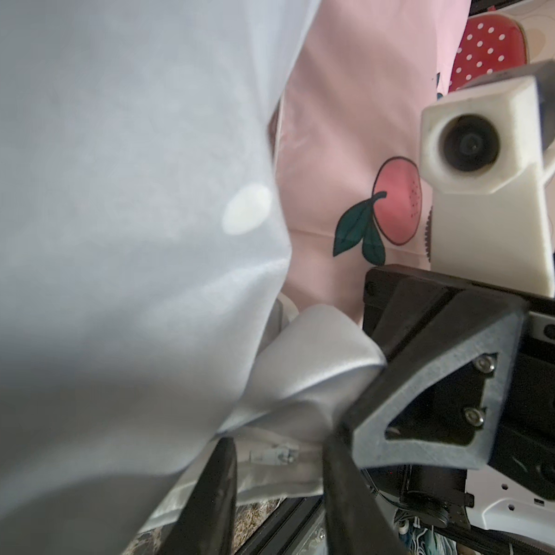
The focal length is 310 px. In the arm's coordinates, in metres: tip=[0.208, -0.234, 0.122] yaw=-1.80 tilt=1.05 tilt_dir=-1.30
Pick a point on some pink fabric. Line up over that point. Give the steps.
Pink fabric: at (329, 102)
Spot straight below the gripper: (277, 451)
Gap right in the picture ≈ 0.085 m
Gap up in the picture ≈ 0.138 m
Picture right, in the arm's axes = (cos(yaw), sin(yaw)) = (cos(-1.80), sin(-1.80)) = (-0.227, -0.974)
Picture up, in the arm's axes = (-sin(yaw), cos(yaw)) = (0.974, -0.227)
Move = gap right × picture right + gap up × picture up = 0.085 × (-0.227, -0.974) + 0.138 × (0.974, -0.227) = (0.115, -0.114) m
New position = tip + move = (0.208, -0.234) + (0.115, -0.114) = (0.323, -0.348) m
Length of the move = √(0.115² + (-0.114)²) = 0.162 m
Lined up to begin with (within 0.02 m)? 0.162 ≥ 0.02, so no
